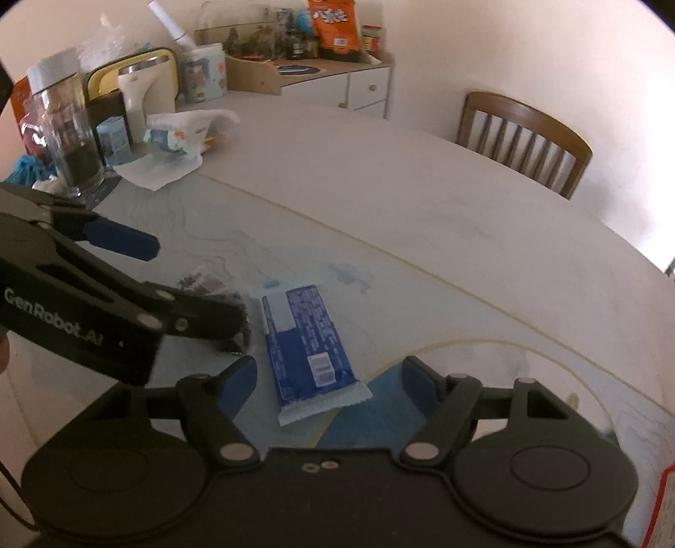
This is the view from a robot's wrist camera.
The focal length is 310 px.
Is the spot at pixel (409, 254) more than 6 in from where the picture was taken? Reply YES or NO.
YES
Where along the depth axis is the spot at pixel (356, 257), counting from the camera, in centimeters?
24.9 cm from the camera.
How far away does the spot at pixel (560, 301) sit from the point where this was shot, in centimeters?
23.3 cm from the camera.
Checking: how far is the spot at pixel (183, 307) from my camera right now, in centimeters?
About 11.5 cm from the camera.
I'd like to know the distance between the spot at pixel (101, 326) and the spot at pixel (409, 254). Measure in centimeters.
About 23.0 cm.
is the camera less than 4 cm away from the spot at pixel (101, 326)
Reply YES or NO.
NO
